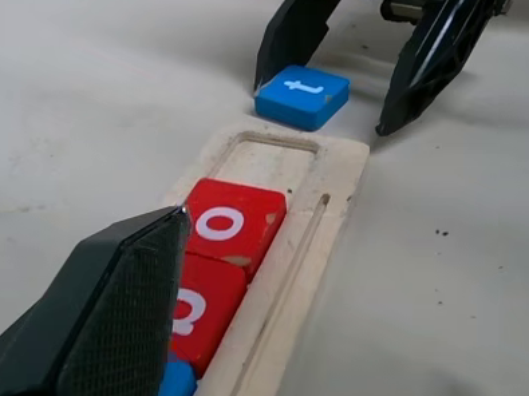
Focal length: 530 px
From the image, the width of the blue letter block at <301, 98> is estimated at 3.3 centimeters.
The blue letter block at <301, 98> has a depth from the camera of 21.6 centimeters.
